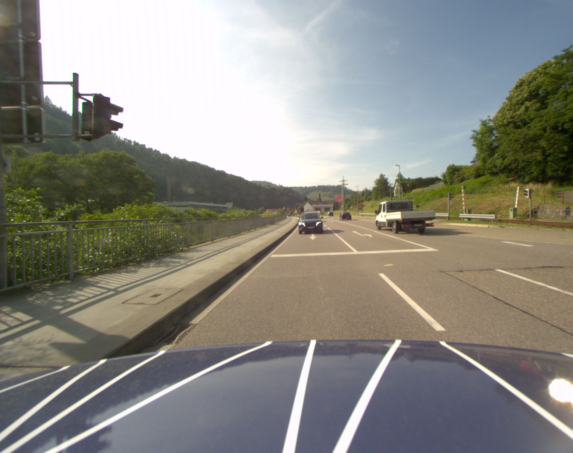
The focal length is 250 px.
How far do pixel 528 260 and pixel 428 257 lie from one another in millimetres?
2723

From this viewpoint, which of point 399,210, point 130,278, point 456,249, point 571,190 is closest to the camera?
point 130,278

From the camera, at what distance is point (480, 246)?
9.55m

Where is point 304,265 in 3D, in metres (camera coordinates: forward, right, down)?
(8.11, 0.63, 1.23)

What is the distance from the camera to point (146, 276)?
674cm

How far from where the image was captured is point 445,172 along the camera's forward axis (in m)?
54.9

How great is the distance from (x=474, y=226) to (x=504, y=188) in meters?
22.5

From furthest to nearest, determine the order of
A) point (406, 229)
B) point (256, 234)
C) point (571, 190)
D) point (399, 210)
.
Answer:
point (571, 190) → point (256, 234) → point (399, 210) → point (406, 229)

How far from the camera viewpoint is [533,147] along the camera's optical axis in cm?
2917

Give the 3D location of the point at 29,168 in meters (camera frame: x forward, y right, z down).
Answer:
(72.02, -65.26, -15.24)

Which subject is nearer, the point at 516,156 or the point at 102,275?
the point at 102,275

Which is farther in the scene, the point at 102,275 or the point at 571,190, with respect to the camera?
the point at 571,190

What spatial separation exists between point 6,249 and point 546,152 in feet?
149

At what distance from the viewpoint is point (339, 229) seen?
22936mm

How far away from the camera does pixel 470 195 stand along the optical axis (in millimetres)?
38168

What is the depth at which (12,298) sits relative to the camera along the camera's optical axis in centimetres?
480

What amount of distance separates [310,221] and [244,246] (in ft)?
25.5

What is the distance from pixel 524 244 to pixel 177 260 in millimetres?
13403

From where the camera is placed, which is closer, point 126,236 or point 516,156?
point 126,236

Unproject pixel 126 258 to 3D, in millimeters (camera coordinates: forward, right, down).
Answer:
(7621, -4376, 879)

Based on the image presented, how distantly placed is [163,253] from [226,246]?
320 centimetres

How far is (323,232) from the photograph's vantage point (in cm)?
1985

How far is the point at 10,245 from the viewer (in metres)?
4.76
